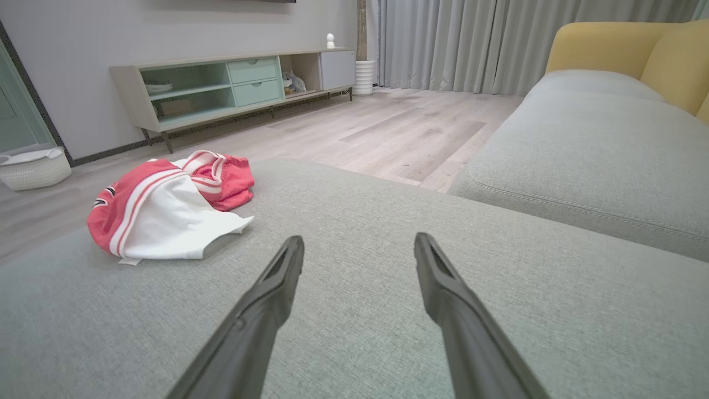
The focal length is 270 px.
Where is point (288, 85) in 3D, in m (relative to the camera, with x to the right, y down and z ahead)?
(-0.611, -1.254, 2.497)

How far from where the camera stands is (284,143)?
71.78 inches

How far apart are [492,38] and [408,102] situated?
1231 mm

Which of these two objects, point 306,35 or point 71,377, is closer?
point 71,377

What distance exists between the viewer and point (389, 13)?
338.2 centimetres

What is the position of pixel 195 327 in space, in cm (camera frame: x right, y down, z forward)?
(-11.7, 7.7, 19.8)

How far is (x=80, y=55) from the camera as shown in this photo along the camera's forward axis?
1476mm

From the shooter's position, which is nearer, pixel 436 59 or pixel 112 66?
pixel 112 66

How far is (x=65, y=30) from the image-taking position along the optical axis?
4.555ft

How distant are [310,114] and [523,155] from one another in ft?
7.56

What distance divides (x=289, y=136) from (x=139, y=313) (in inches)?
74.54

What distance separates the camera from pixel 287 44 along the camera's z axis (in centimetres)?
256.8

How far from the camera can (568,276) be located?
0.22 metres

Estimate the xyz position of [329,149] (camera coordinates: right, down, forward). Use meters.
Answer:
(-0.155, -0.447, 1.691)

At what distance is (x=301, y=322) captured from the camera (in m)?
0.20

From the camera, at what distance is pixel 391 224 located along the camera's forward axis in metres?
0.29

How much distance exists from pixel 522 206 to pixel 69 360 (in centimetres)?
56.1

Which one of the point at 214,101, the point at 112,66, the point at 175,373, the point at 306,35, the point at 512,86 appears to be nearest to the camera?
the point at 175,373

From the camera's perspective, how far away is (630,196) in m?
0.39

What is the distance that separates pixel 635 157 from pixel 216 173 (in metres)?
0.71

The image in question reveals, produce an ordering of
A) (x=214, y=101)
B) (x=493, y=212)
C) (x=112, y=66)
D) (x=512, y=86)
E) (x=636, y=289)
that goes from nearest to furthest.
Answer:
(x=636, y=289)
(x=493, y=212)
(x=112, y=66)
(x=214, y=101)
(x=512, y=86)

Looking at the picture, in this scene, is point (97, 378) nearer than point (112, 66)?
Yes

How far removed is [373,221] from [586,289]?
0.19 metres
